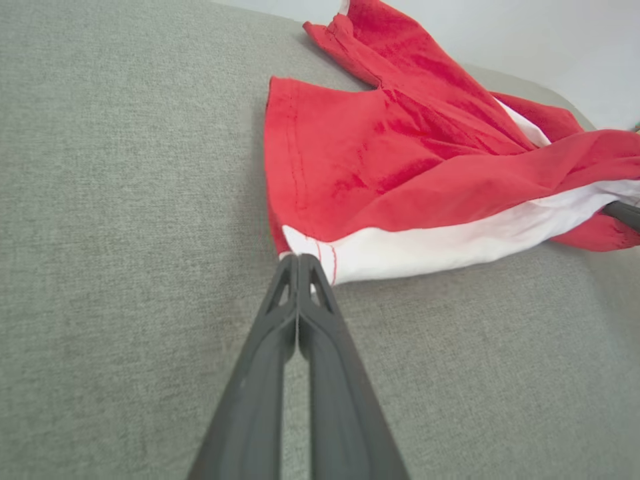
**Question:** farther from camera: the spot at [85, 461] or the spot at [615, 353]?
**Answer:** The spot at [615, 353]

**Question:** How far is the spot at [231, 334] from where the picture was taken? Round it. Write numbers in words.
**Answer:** Thirteen centimetres

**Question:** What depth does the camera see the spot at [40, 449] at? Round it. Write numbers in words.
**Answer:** Nine centimetres

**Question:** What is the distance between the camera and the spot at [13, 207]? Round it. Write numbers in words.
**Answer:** Eleven centimetres

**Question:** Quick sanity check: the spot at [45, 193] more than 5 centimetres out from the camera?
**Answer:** Yep

